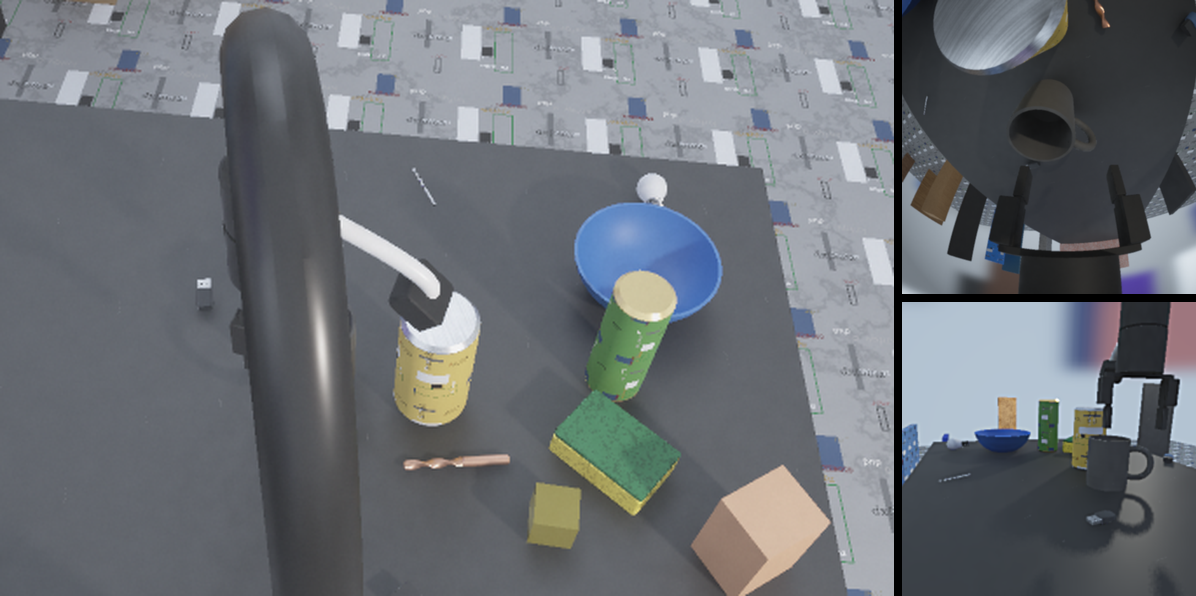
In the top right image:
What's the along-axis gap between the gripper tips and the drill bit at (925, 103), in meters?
That'd be 0.094 m.
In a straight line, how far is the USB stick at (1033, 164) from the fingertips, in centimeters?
14.5 cm, roughly.
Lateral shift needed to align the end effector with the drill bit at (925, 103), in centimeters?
27.5 cm left.
